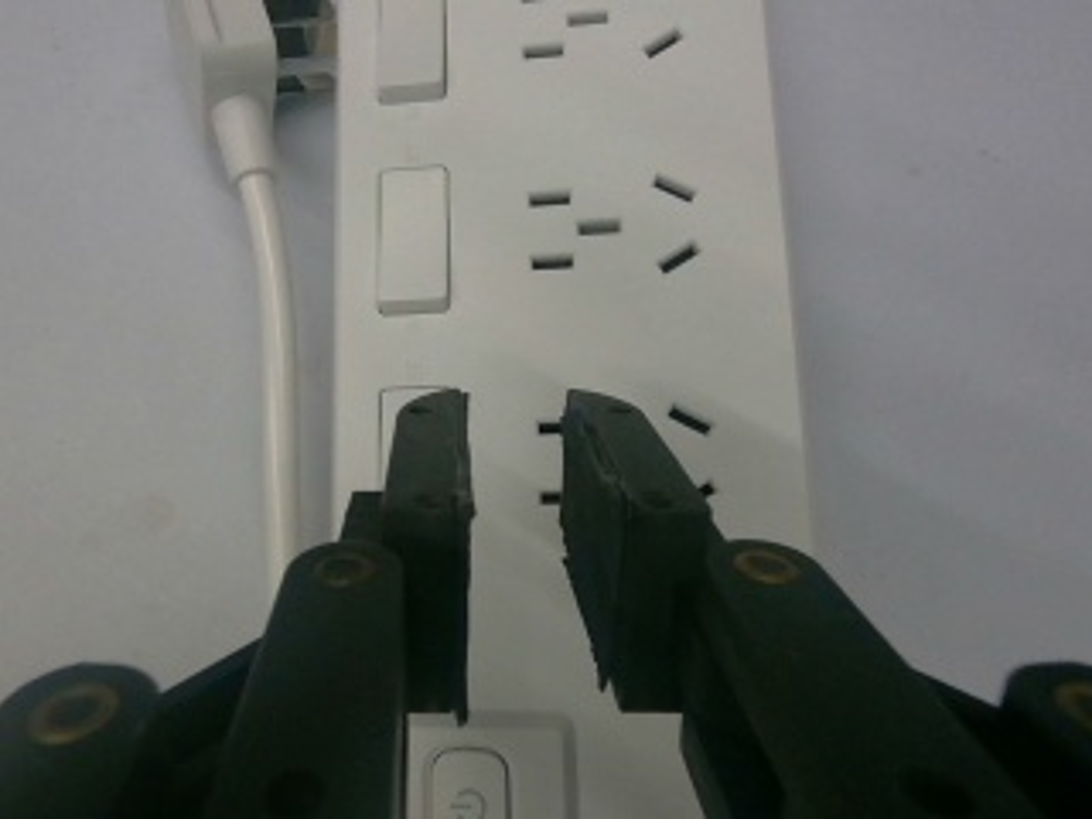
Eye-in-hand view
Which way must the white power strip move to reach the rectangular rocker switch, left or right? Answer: left
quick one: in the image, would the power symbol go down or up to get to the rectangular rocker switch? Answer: up
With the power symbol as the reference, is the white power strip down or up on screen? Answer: up
